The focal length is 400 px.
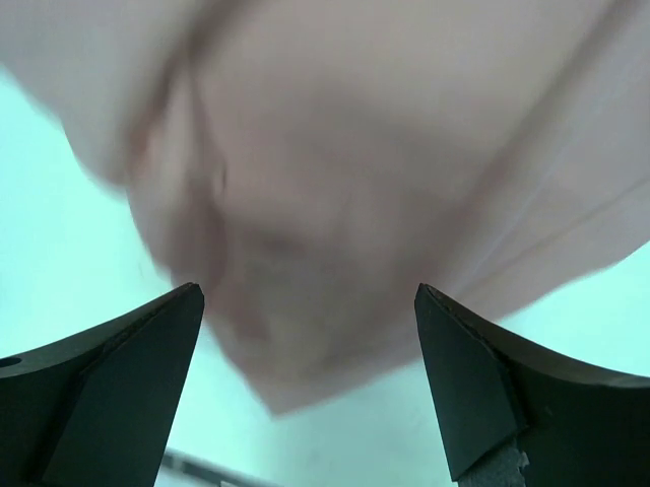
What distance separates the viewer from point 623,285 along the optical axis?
174 millimetres

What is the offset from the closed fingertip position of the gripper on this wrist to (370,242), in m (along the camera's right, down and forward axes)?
(0.026, -0.020, 0.029)

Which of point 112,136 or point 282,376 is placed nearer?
point 112,136

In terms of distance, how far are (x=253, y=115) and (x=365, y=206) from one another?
0.06 meters

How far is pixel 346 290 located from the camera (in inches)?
7.52

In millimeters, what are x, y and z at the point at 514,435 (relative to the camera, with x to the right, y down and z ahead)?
(35, 35, 74)

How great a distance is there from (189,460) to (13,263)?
16.2 cm

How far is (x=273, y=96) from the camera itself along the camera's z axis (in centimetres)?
15.5

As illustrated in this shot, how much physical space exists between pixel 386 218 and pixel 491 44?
2.97 inches

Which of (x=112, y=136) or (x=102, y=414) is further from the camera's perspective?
(x=112, y=136)

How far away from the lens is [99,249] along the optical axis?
0.645 feet

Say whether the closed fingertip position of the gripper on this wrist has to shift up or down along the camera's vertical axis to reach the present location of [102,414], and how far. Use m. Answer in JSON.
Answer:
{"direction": "down", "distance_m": 0.018}

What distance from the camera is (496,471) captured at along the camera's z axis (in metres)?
0.08

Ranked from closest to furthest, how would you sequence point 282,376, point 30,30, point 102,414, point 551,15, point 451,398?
point 102,414 → point 451,398 → point 551,15 → point 30,30 → point 282,376

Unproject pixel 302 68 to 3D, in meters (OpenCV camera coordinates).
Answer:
(-0.009, -0.068, 0.150)

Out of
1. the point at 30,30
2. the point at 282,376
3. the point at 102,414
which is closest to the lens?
the point at 102,414

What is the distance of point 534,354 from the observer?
0.08m

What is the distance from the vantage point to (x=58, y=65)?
15.9 centimetres

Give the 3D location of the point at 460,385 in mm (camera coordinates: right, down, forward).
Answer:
(35, 35, 102)

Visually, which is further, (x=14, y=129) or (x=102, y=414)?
(x=14, y=129)

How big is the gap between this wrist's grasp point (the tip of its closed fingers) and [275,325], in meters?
0.06

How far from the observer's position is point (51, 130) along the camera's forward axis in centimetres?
17.2

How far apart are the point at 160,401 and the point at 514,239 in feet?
0.49

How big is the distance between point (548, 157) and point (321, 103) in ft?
0.30

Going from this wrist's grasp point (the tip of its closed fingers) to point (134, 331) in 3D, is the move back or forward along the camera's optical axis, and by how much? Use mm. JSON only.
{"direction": "back", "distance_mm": 53}

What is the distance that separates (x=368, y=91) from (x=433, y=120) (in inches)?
1.08

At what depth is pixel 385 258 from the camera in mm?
181
